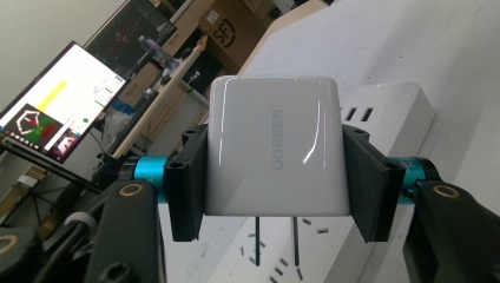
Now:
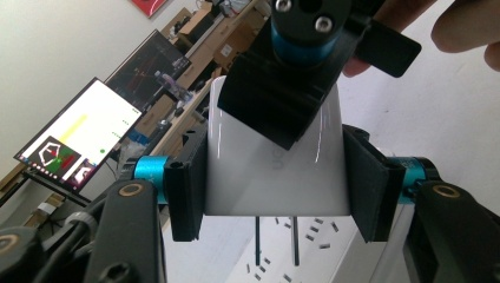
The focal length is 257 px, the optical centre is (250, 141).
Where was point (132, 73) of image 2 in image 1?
[113, 38]
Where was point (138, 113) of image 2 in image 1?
[122, 81]
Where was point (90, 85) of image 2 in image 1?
[67, 49]
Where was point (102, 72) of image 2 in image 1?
[80, 35]
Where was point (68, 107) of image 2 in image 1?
[46, 73]
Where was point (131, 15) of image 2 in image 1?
out of view
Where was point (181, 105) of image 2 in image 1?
[167, 73]
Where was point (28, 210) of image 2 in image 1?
[8, 183]
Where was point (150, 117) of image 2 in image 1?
[134, 86]
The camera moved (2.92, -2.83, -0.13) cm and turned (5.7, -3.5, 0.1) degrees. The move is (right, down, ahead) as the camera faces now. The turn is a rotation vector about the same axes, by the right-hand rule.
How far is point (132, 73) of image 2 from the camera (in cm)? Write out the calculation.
In image 1: (113, 38)
Lens distortion: small
Corrected for the turn = (113, 38) rotated by (-5.7, 3.5, -0.1) degrees = (137, 69)
Parallax in x = 137 - 132 = 5 px, too small to triangulate
Depth: about 166.1 cm
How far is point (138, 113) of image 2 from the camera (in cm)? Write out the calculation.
In image 1: (122, 81)
Lens distortion: small
Corrected for the turn = (122, 81) rotated by (-5.7, 3.5, -0.1) degrees = (143, 109)
Parallax in x = 143 - 138 = 5 px, too small to triangulate
Depth: about 162.0 cm
